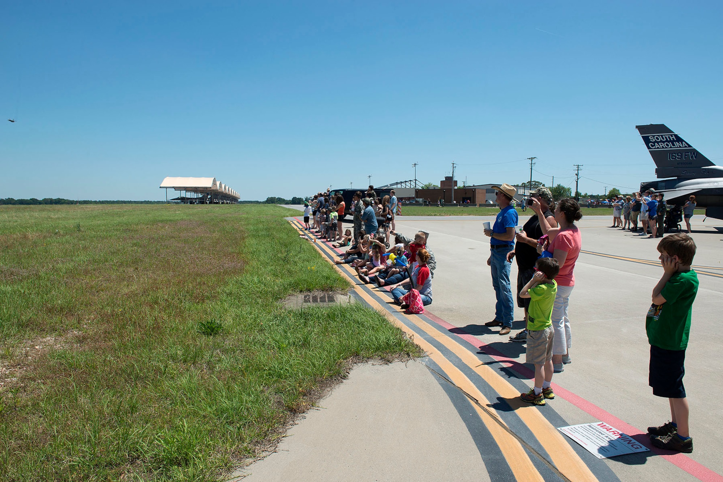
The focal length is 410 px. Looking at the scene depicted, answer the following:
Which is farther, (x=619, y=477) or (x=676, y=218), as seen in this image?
(x=676, y=218)

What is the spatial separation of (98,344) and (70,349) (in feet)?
0.88

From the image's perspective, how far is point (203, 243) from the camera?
15.0 metres

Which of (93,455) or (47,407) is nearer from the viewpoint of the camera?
(93,455)

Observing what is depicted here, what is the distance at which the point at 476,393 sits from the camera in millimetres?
3666

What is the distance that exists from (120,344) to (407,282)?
4683 millimetres

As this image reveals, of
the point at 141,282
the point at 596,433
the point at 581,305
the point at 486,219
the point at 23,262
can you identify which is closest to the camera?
the point at 596,433

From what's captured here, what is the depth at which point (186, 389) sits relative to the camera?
3.61 metres

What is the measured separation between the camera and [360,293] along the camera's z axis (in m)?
7.81

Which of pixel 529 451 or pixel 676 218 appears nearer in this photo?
pixel 529 451

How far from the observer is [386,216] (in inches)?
551

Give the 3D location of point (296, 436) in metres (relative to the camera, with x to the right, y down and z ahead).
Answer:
(-0.46, 1.41, 2.99)

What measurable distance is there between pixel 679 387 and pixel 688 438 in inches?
13.6

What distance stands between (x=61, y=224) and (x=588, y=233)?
1136 inches

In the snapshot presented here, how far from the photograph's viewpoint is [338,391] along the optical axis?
3.65 metres

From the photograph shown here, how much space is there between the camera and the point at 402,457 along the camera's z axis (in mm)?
2742

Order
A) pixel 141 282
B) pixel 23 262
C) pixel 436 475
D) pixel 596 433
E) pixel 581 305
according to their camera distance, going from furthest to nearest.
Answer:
1. pixel 23 262
2. pixel 141 282
3. pixel 581 305
4. pixel 596 433
5. pixel 436 475

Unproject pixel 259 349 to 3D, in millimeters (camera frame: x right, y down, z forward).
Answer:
(-1117, 1190, 4539)

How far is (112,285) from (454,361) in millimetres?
6918

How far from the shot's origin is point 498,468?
2670 mm

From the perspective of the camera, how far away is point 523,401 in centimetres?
353

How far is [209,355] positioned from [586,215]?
42.9 metres

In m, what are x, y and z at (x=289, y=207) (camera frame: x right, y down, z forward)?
(-13.31, -6.17, 76.19)
